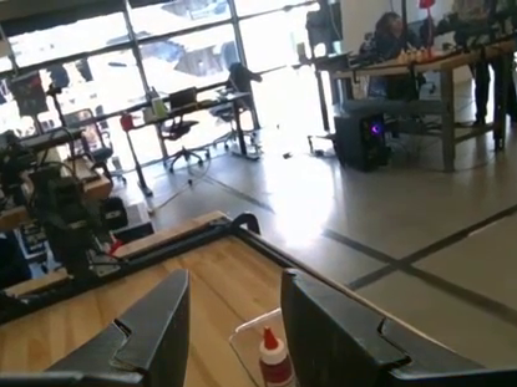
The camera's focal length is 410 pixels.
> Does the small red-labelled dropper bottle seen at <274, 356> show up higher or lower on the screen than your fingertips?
In the photo, the small red-labelled dropper bottle seen at <274, 356> appears lower than the fingertips.
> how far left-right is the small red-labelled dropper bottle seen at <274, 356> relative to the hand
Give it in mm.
Lining my fingers up with the small red-labelled dropper bottle seen at <274, 356> takes a sideways move of 64 mm to the right.
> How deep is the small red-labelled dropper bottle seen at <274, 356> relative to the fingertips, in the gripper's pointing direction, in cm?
In the gripper's forward direction, the gap from the tips to the small red-labelled dropper bottle seen at <274, 356> measures 26.3 cm.
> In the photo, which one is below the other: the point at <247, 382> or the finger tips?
The point at <247, 382> appears below the finger tips in the photo.
